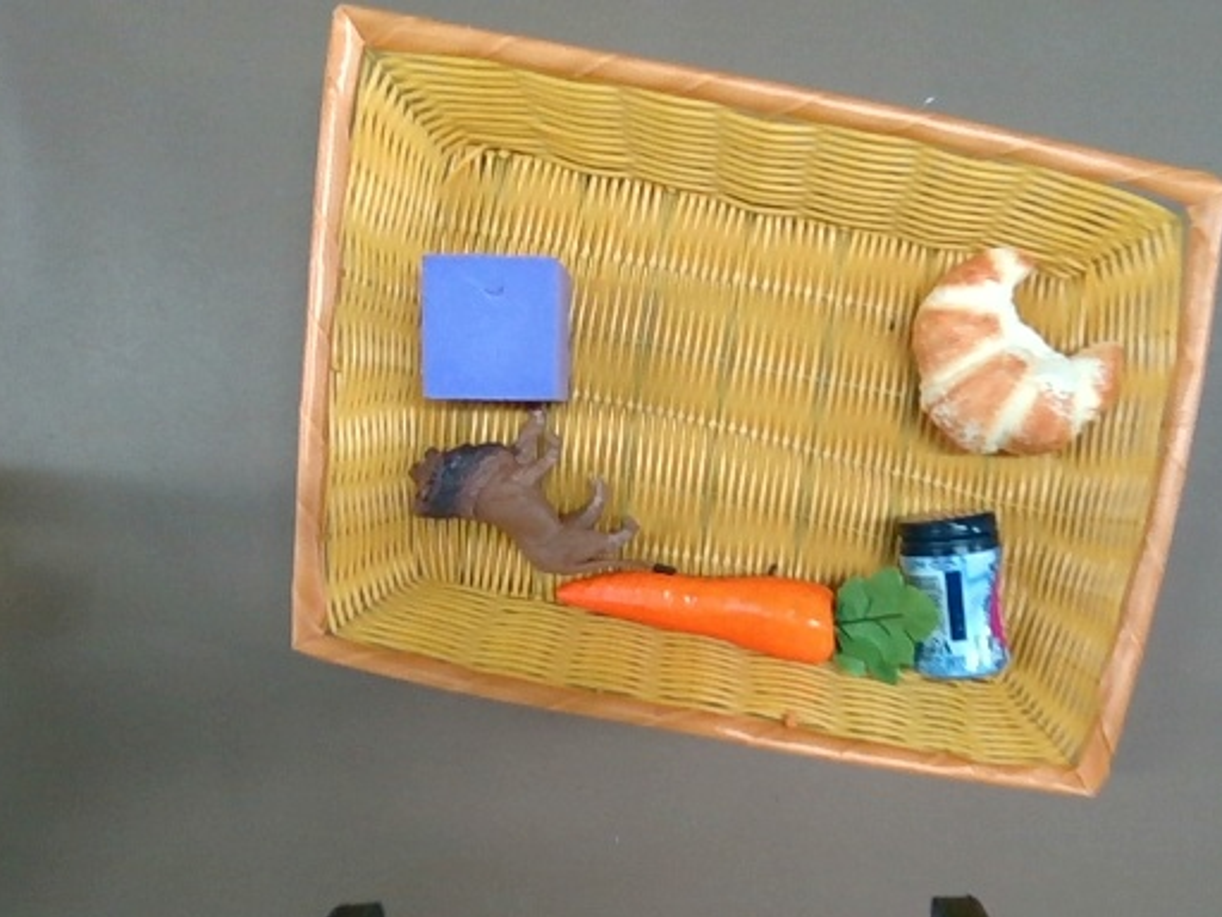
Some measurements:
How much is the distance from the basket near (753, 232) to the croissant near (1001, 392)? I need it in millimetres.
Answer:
About 146 mm.
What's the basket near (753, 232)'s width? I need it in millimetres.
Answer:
Just about 392 mm.
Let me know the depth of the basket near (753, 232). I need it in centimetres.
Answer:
The camera is 45.6 cm from the basket near (753, 232).
